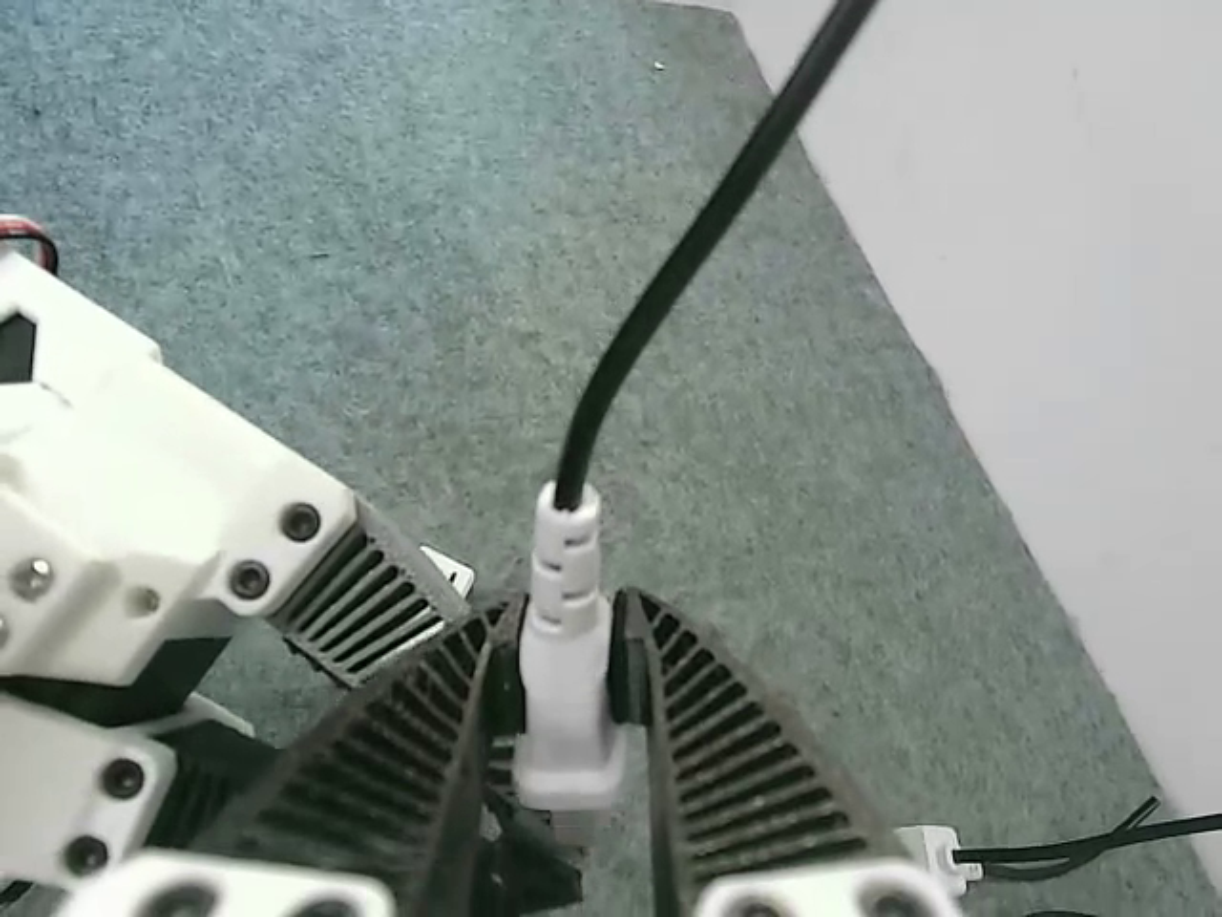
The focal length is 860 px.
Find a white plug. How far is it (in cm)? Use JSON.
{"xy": [569, 753], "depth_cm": 12.5}
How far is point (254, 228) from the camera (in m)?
0.457
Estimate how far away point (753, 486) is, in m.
0.499
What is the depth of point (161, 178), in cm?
45.1
